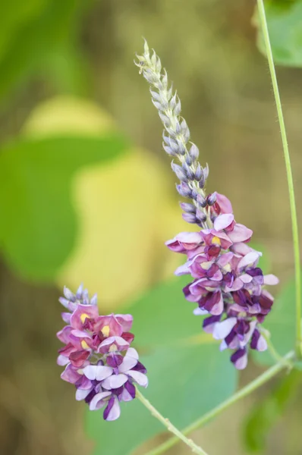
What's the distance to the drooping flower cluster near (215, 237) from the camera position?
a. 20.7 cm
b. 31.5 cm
b
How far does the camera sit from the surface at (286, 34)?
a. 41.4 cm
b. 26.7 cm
a
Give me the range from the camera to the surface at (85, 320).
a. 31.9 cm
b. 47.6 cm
a
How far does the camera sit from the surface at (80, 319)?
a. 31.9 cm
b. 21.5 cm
a
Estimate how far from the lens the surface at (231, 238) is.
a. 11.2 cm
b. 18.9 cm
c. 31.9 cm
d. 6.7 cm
c
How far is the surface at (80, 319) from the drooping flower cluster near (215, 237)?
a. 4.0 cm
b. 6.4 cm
b
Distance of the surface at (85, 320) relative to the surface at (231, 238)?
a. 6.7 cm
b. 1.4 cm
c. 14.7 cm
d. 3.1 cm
a
